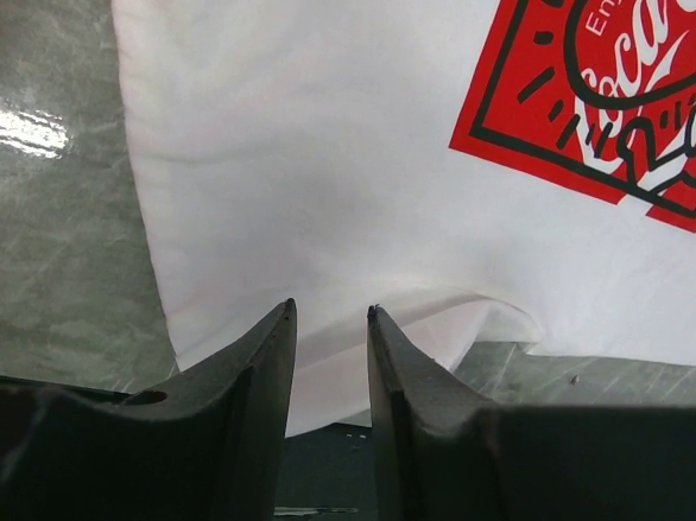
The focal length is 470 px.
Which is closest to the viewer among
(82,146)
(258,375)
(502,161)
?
(258,375)

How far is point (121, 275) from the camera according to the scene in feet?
0.698

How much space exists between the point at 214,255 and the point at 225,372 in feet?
0.477

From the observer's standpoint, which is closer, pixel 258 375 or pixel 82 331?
pixel 258 375

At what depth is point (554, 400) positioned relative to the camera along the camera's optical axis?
1.272 feet

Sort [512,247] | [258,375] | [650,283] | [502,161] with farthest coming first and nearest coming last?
[650,283], [512,247], [502,161], [258,375]

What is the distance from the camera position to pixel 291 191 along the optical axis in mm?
226

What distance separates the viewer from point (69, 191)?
0.191m

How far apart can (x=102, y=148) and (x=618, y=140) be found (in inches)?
11.47

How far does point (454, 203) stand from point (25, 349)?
227mm

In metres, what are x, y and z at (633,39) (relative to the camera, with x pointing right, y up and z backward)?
(0.164, 0.127, -0.263)

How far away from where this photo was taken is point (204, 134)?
0.201m

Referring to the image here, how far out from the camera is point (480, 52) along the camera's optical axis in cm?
23.2

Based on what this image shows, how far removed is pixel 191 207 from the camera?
0.694 ft

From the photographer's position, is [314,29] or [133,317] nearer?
[314,29]

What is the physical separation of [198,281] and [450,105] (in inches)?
6.11

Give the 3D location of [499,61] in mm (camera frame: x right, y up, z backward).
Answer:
(78, 103, -238)

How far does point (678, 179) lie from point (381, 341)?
32.6 centimetres

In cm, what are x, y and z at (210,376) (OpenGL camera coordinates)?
(-2.5, -2.1, -8.6)

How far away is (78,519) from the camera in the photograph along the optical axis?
0.037m

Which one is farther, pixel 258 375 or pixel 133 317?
pixel 133 317

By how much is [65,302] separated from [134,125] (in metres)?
0.086

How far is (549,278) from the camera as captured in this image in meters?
0.321
